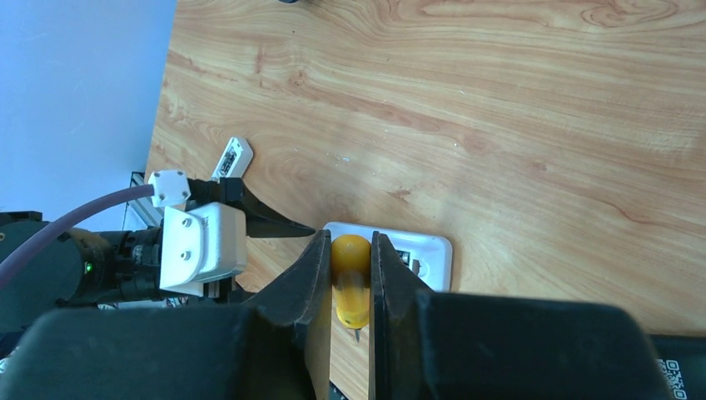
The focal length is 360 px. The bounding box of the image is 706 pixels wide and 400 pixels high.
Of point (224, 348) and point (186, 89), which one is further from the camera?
point (186, 89)

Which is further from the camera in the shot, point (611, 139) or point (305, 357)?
point (611, 139)

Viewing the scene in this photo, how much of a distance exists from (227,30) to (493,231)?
0.474 metres

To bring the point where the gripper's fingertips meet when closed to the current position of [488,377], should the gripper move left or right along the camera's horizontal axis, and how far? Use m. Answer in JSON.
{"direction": "right", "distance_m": 0.018}

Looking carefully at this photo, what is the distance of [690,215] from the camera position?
0.188 meters

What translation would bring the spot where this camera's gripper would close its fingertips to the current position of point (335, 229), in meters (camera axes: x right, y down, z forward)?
(-0.008, 0.013, 0.209)

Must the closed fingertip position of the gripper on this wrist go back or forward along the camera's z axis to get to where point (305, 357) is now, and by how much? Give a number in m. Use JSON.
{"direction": "back", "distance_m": 0.089}

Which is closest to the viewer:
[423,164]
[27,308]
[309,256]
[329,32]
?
[309,256]

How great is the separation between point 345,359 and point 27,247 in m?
0.264

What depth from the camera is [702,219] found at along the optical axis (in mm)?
185

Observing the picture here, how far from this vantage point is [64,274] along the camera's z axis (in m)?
0.195

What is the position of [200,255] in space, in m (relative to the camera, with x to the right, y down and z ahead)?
(-0.088, 0.034, 0.210)

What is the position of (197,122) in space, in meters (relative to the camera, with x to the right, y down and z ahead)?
(-0.245, -0.123, 0.575)

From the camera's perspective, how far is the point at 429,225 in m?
0.291

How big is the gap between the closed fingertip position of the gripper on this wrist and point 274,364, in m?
0.101

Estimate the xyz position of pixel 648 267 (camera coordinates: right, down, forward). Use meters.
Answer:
(0.168, 0.039, 0.198)

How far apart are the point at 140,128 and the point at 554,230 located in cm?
77.0

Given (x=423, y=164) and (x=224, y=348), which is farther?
(x=423, y=164)

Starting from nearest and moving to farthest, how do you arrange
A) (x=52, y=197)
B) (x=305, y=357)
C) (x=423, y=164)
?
1. (x=305, y=357)
2. (x=423, y=164)
3. (x=52, y=197)

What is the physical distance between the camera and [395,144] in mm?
316

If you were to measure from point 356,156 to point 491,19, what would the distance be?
6.23 inches

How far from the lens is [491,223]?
257 mm

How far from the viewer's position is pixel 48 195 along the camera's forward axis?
2.203 ft

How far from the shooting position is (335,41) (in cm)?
37.2

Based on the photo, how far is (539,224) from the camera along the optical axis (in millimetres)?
236

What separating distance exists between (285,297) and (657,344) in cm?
21.1

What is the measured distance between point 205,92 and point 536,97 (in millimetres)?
488
